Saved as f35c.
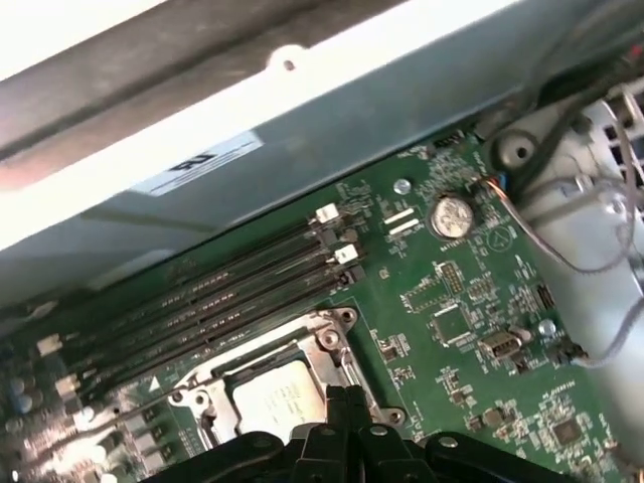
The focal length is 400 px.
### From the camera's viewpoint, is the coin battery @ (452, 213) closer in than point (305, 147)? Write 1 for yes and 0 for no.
0

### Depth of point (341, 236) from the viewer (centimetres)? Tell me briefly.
The image puts point (341, 236) at a depth of 19.9 cm.

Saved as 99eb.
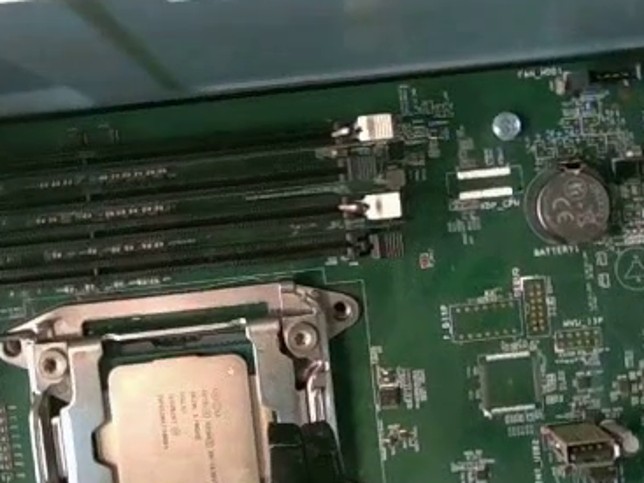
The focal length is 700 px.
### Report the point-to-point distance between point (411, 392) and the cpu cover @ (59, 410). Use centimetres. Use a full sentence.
A string stretched from point (411, 392) to the cpu cover @ (59, 410) would measure 10.1 cm.

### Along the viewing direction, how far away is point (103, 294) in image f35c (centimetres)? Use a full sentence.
Point (103, 294) in image f35c has a depth from the camera of 20.1 cm.

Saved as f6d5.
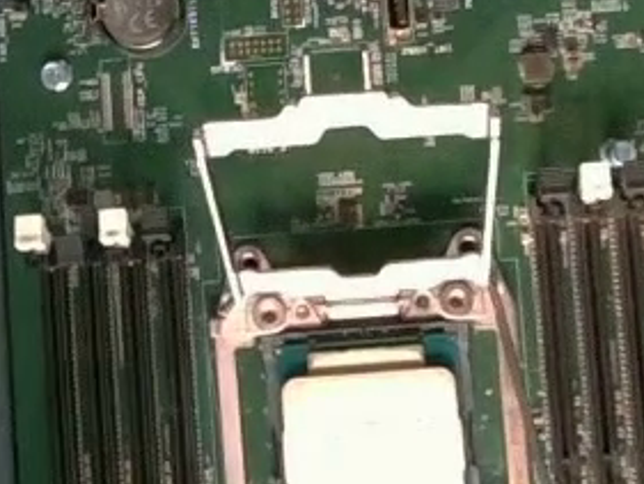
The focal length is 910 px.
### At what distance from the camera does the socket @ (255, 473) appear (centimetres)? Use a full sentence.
The estimated depth of the socket @ (255, 473) from the camera is 23.7 cm.

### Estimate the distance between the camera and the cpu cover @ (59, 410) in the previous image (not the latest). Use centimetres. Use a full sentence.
The distance between the camera and the cpu cover @ (59, 410) in the previous image (not the latest) comes out to 19.5 cm.

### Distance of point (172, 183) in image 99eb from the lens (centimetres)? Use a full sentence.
Along the camera's viewing axis, point (172, 183) in image 99eb is 19.3 cm out.

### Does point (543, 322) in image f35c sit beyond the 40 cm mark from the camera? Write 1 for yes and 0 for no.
0

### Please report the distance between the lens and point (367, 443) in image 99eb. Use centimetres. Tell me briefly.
The depth of point (367, 443) in image 99eb is 20.6 cm.

